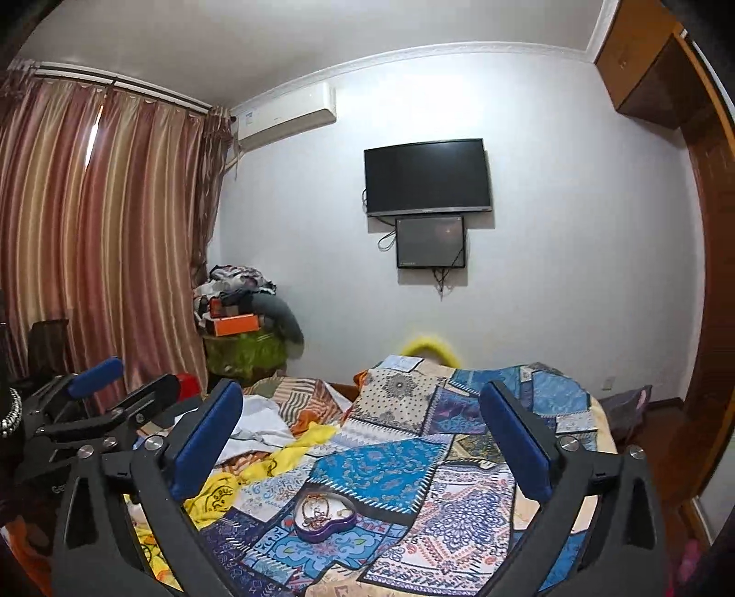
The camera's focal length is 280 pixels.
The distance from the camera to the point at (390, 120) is 5.1 ft.
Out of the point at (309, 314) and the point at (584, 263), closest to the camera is the point at (584, 263).
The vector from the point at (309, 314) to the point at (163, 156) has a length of 5.5 ft.
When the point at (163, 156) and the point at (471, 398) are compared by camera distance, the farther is the point at (163, 156).
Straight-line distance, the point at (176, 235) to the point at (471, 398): 6.7 ft.
